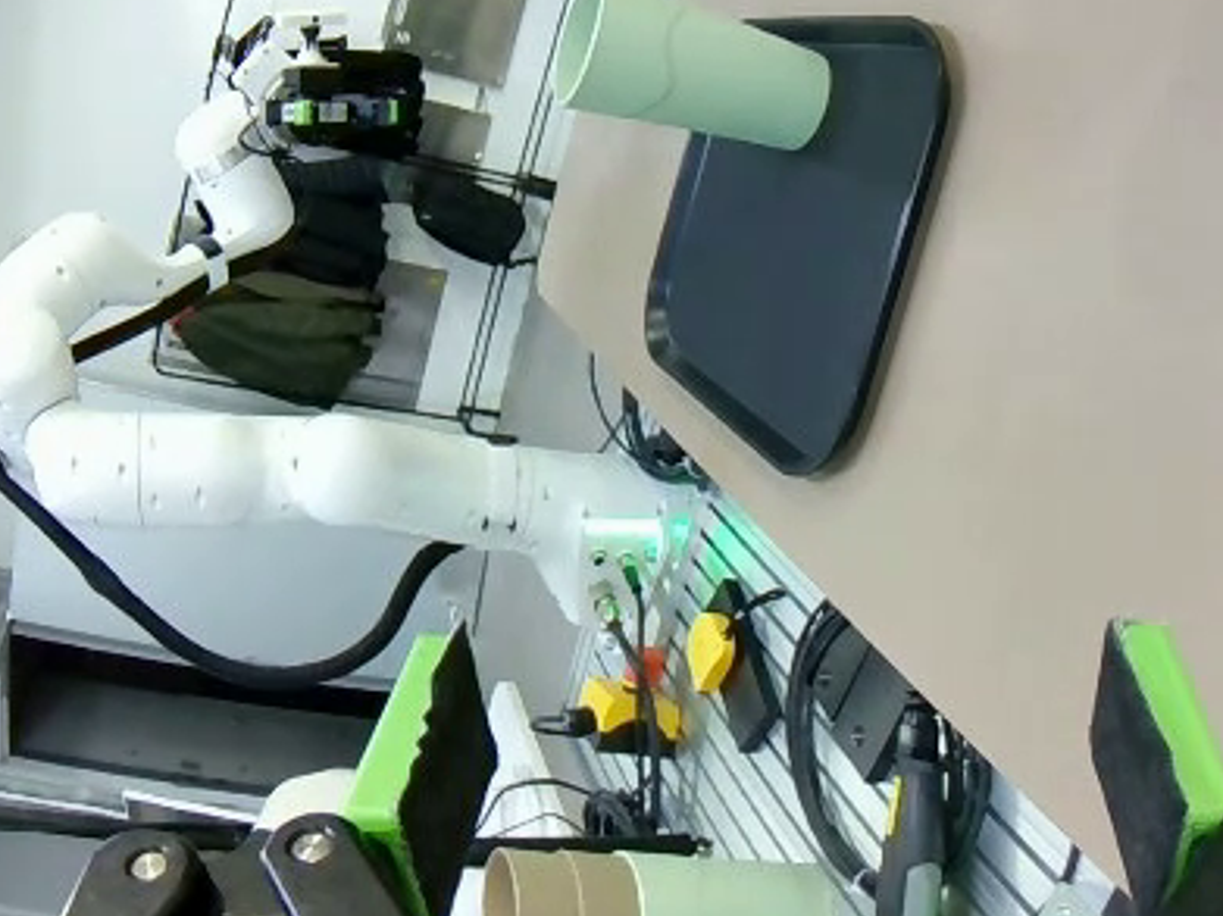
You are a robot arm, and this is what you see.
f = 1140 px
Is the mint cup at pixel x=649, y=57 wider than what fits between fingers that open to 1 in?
yes

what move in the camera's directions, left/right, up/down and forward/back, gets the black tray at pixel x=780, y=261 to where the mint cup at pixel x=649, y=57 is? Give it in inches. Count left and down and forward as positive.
(+3.0, -4.4, -3.4)

